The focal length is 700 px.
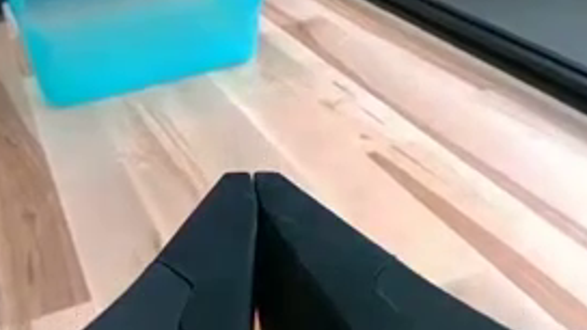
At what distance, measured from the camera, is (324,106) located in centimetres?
47.0

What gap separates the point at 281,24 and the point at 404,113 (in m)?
0.181

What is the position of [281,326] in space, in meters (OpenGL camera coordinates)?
(-0.002, -0.019, -0.086)

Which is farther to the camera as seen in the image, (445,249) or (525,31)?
(525,31)

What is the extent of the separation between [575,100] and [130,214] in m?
0.280

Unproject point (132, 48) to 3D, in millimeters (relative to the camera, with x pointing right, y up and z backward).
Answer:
(-115, 83, -484)

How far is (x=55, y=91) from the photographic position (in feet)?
1.552

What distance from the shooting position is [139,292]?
2.67 inches

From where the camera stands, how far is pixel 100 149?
0.431 meters

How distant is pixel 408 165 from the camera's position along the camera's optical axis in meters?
0.409

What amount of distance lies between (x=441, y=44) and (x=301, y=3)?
0.147 meters

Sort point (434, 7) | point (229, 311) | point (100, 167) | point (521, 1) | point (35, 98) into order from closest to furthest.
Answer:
point (229, 311) < point (100, 167) < point (35, 98) < point (434, 7) < point (521, 1)

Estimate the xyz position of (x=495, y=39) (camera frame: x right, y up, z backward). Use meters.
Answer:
(0.142, 0.091, -0.515)

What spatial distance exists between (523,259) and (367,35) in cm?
26.9

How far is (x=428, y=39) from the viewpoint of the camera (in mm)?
555

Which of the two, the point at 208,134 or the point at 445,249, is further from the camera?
the point at 208,134

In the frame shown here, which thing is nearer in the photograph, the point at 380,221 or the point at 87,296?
the point at 87,296

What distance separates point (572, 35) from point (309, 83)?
2.341 meters

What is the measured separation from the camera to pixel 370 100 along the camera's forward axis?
47.3 centimetres

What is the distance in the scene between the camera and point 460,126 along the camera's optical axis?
1.455 ft

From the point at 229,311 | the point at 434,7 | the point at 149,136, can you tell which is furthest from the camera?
the point at 434,7

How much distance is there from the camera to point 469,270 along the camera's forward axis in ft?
1.102

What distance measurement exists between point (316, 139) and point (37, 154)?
17.6cm
